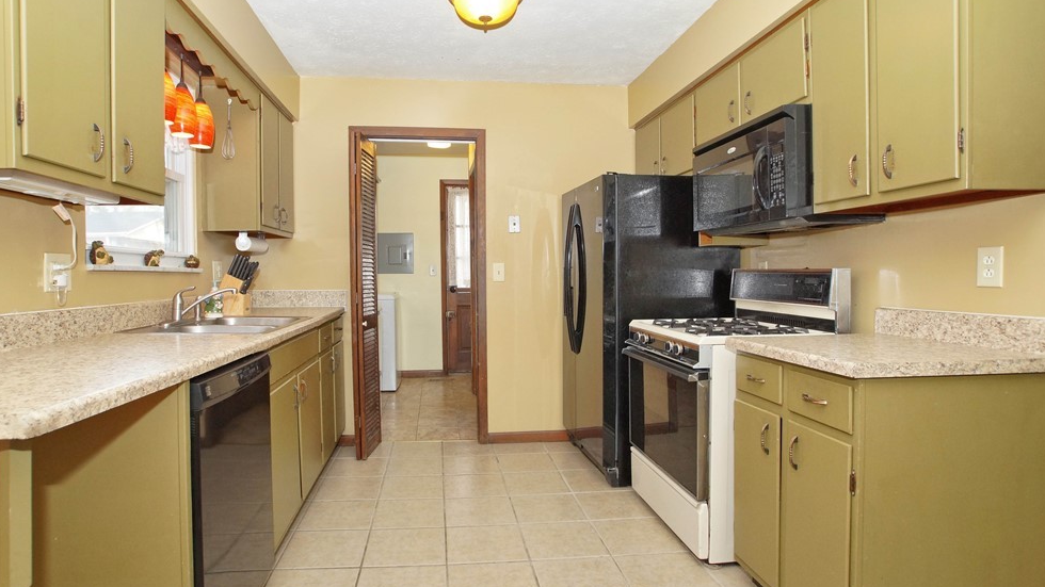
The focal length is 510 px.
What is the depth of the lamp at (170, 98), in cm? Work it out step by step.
Edges: (168, 70), (169, 125)
Physical span ≈ 23.7 cm
Span in pixels = √((169 - 168)² + (125 - 70)²) = 55 px
Distance = focal length · physical span / span in pixels = 510 · 23.7 / 55 = 219.8 cm
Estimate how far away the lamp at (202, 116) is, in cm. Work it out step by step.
Edges: (200, 71), (191, 147)
Physical span ≈ 35.5 cm
Span in pixels = √((200 - 191)² + (147 - 71)²) = 77 px
Distance = focal length · physical span / span in pixels = 510 · 35.5 / 77 = 235.1 cm
